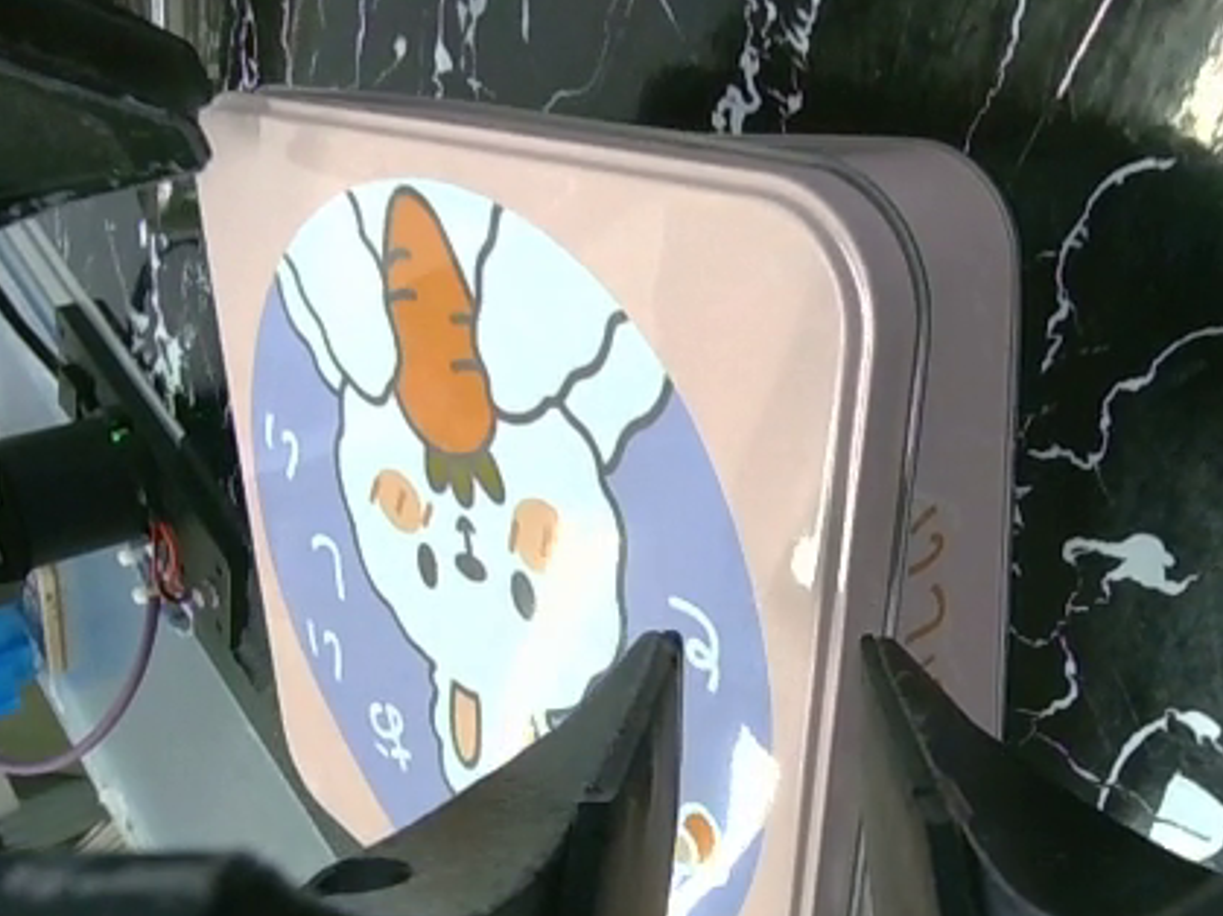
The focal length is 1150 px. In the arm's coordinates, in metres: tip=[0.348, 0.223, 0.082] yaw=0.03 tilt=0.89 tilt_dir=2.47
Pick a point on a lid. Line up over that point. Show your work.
Lid: at (576, 380)
Going straight down, the gripper lands at: (896, 596)
Offset right in the image ≈ -0.054 m
Offset up in the image ≈ 0.027 m
Image right, in the arm's axes = (cos(yaw), sin(yaw)) = (cos(0.03), sin(0.03)) = (1.000, 0.030)
Image up, in the arm's axes = (-sin(yaw), cos(yaw)) = (-0.030, 1.000)
Move = offset right × image right + offset up × image up = -0.054 × (1.000, 0.030) + 0.027 × (-0.030, 1.000) = (-0.055, 0.025) m
Goal = tip + move = (0.348, 0.223) + (-0.055, 0.025) = (0.293, 0.248) m
Distance to move = √((-0.055)² + 0.025²) = 0.060 m
Lined up before the move (within 0.02 m)? 0.060 ≥ 0.02, so no
